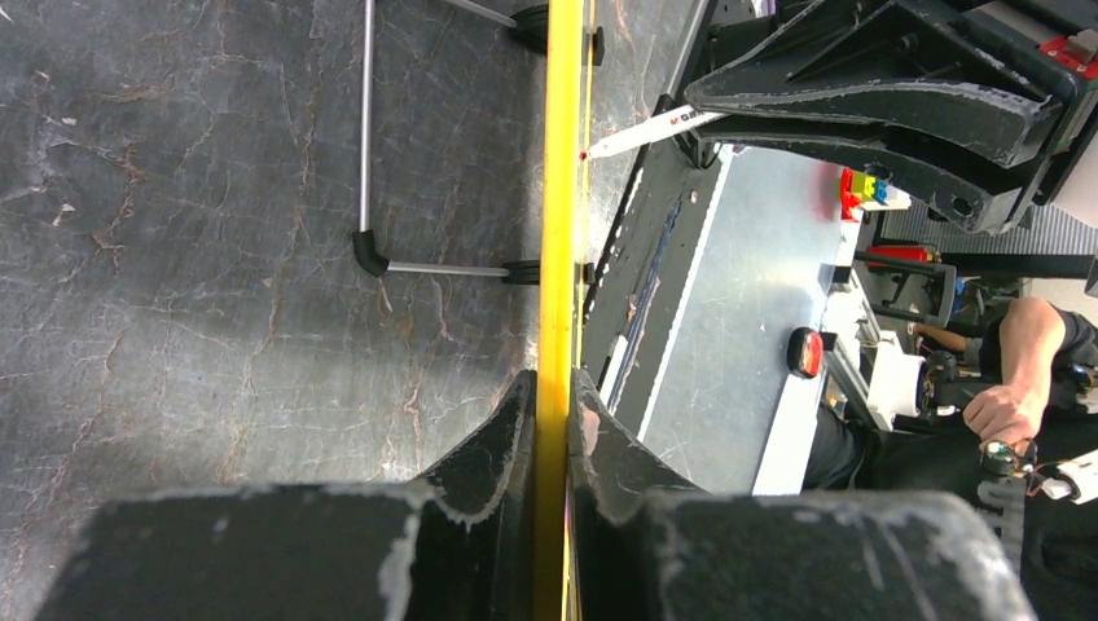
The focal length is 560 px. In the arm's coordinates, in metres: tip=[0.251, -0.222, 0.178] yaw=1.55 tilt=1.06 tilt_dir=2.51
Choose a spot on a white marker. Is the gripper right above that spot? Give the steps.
White marker: pixel (680, 119)
Where the gripper would land: (298, 330)
Offset right in the picture ≈ 0.110 m
Offset up in the picture ≈ 0.093 m
Picture right, in the arm's axes = (cos(yaw), sin(yaw)) = (cos(1.55), sin(1.55)) = (0.021, 1.000)
Picture up, in the arm's axes = (-sin(yaw), cos(yaw)) = (-1.000, 0.021)
Move = offset right × picture right + offset up × picture up = 0.110 × (0.021, 1.000) + 0.093 × (-1.000, 0.021) = (-0.091, 0.112) m
Target = tip + move = (0.251, -0.222) + (-0.091, 0.112) = (0.160, -0.110) m
Length of the move = √((-0.091)² + 0.112²) = 0.144 m
Lined up (within 0.02 m)? 0.144 ≥ 0.02, so no
